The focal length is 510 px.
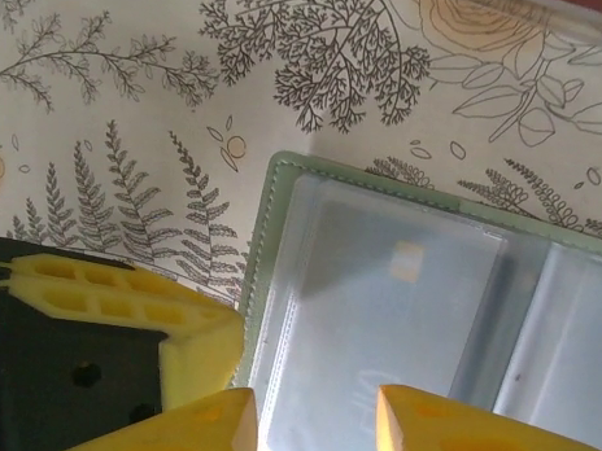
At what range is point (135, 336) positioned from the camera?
0.365 feet

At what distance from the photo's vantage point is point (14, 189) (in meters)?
0.220

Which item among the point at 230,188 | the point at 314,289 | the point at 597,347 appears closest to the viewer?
the point at 597,347

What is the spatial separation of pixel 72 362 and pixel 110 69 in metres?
0.125

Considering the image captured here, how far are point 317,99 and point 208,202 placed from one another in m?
0.053

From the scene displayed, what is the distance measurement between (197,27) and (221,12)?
0.034 ft

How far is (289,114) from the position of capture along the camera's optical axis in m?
0.161

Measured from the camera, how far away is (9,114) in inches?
8.53

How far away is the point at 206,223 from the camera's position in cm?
17.9

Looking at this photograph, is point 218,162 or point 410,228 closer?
point 410,228

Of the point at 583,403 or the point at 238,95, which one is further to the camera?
the point at 238,95

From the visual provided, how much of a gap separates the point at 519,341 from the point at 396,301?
0.033 m

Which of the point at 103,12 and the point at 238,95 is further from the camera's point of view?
the point at 103,12

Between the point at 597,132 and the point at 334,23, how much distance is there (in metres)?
0.079

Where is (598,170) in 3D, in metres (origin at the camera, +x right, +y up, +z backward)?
(0.075, 0.014, -0.126)

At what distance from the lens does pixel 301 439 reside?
0.526 ft

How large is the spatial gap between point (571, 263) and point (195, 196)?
12.0cm

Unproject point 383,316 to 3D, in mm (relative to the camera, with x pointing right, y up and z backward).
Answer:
(23, -26, -144)

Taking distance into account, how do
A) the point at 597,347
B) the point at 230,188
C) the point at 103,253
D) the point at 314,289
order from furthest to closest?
the point at 103,253 > the point at 230,188 > the point at 314,289 > the point at 597,347

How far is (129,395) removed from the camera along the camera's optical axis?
0.368ft

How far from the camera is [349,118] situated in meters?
0.152

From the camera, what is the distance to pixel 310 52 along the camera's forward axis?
15.5 cm

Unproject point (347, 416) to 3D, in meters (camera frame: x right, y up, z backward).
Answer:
(0.014, -0.057, -0.152)
